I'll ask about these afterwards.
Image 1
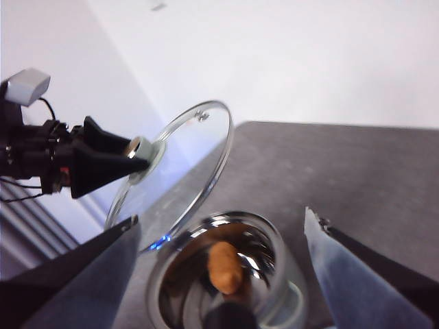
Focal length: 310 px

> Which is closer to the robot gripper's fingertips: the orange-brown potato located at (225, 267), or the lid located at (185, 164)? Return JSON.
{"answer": "lid"}
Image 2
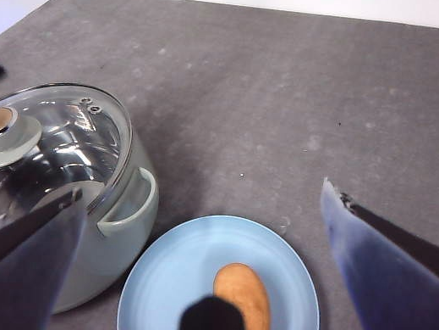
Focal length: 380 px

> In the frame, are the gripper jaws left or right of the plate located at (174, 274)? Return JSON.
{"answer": "right"}
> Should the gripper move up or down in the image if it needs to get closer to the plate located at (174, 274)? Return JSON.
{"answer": "down"}
